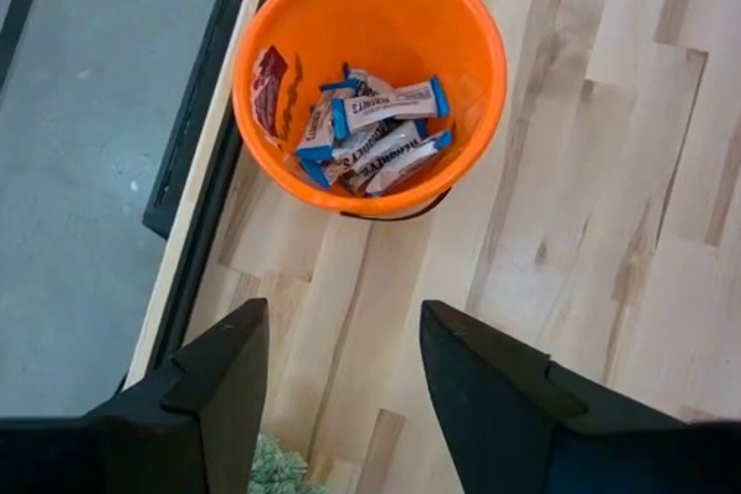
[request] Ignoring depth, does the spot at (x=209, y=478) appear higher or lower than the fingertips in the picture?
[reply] lower
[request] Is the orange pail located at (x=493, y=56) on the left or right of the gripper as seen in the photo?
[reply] right
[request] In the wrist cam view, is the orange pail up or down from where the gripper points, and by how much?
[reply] up 6.0 centimeters
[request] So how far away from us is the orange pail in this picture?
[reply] approx. 28.4 centimeters
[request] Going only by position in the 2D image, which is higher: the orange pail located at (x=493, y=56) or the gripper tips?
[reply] the orange pail located at (x=493, y=56)
